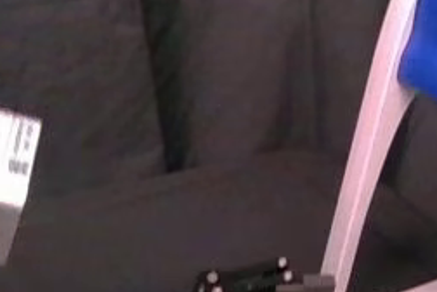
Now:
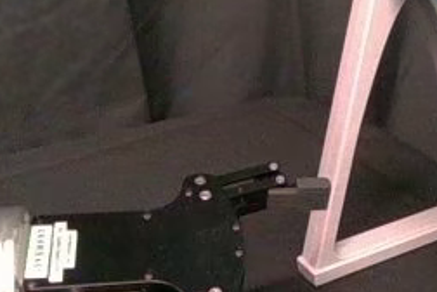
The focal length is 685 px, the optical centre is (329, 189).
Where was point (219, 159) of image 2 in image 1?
[232, 216]
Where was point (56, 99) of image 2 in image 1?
[77, 150]
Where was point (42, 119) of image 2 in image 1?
[63, 168]
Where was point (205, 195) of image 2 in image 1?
out of view
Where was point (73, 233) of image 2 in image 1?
out of view
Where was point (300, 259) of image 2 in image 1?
out of view
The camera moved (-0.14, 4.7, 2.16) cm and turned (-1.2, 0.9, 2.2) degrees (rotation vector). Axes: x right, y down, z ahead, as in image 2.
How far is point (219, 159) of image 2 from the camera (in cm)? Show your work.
Match in image 1: (232, 216)
Lens distortion: small
Corrected for the turn = (232, 216) rotated by (1.2, -0.9, -2.2) degrees = (222, 206)
Shift in y = 206 - 159 = 47 px
Pixels from centre = 206 - 189 = 17 px
Depth = (focal length × move down - pixels from centre × move ahead) / shift = (685 × 4.7 - 17 × 2.16) / 47 = (3219.5 - 36.72) / 47 = 3182.78 / 47 = 67.7 cm
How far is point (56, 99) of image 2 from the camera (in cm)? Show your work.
Match in image 1: (77, 150)
Lens distortion: small
Corrected for the turn = (77, 150) rotated by (1.2, -0.9, -2.2) degrees = (63, 145)
Shift in y = 145 - 99 = 46 px
Pixels from centre = 145 - 189 = -44 px
Depth = (focal length × move down - pixels from centre × move ahead) / shift = (685 × 4.7 - (-44) × 2.16) / 46 = (3219.5 - (-95.04)) / 46 = 3314.54 / 46 = 72.1 cm
